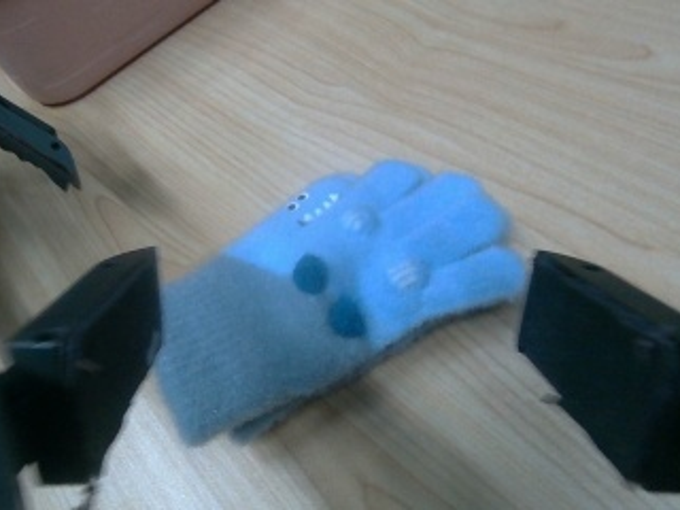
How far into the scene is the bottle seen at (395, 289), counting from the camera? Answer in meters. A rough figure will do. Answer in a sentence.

I don't see a bottle.

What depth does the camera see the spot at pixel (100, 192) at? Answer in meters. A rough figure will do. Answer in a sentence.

In camera coordinates, the spot at pixel (100, 192) has a depth of 0.23 m.

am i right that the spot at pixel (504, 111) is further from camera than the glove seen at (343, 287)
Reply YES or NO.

YES.

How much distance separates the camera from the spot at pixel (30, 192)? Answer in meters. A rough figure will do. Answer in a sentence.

Looking through the camera, the spot at pixel (30, 192) is about 0.24 m away.

